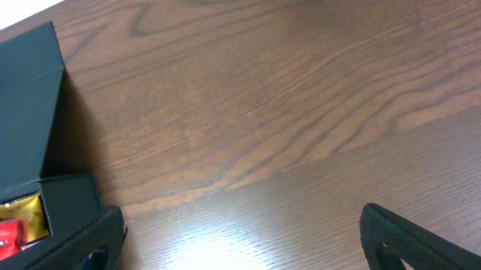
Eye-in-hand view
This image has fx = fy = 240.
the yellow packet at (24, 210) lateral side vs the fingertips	left
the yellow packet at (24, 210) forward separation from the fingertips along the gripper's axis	7.2 inches
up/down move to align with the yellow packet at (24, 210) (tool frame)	6.4 inches down
